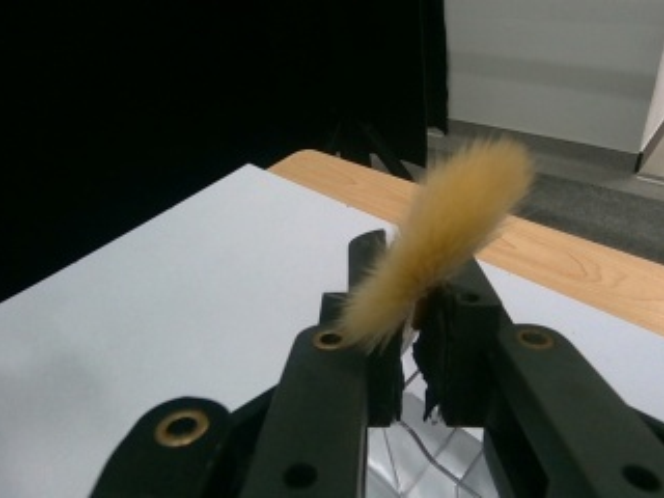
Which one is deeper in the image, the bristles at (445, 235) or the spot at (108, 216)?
the spot at (108, 216)
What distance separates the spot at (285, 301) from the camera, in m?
about 0.413 m
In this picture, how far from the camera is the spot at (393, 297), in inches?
about 3.0 in
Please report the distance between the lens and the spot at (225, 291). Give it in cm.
about 43.9 cm
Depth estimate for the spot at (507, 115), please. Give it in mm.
about 1756 mm
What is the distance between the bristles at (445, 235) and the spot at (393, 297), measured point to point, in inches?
about 0.5 in
